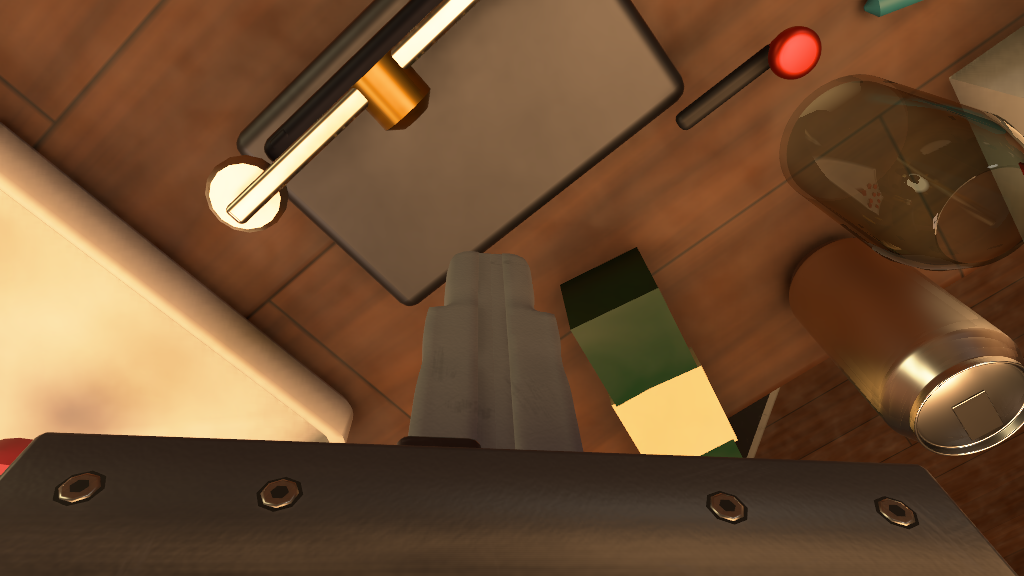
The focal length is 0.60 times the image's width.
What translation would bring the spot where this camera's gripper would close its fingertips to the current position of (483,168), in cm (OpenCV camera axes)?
(-0.7, -5.6, 13.0)

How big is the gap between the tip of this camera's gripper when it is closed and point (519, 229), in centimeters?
17.7

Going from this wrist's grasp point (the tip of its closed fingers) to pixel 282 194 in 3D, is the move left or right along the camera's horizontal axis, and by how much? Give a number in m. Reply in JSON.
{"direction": "left", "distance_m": 0.077}

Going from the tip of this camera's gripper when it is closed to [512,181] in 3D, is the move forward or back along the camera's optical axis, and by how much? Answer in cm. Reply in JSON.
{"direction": "forward", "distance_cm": 13.3}

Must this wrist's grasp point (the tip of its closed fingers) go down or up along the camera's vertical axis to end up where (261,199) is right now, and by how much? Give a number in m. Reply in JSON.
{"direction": "up", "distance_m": 0.030}

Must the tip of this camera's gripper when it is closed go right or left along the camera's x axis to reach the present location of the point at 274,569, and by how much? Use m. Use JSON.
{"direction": "left", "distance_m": 0.016}

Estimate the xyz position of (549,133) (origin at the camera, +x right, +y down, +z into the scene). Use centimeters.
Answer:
(1.7, -7.1, 28.7)

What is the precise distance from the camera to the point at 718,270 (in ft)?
1.16

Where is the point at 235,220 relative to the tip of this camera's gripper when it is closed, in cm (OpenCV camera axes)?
(-8.9, -2.3, 5.1)

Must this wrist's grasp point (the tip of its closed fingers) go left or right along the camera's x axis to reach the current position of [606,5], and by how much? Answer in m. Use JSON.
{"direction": "right", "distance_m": 0.046}

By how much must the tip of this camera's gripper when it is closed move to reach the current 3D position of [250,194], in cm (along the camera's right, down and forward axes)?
(-8.3, -3.2, 4.9)

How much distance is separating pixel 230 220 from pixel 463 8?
4.38 inches

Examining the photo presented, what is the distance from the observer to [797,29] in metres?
0.24

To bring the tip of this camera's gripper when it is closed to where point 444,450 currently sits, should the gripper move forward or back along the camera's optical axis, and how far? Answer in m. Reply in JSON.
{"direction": "back", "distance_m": 0.088}

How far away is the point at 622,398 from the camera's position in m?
0.34

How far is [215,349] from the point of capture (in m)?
0.32

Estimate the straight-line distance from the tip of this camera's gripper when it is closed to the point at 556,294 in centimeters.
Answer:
19.7

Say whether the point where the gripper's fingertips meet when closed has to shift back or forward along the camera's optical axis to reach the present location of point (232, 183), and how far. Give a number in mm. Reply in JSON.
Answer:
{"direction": "forward", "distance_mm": 57}
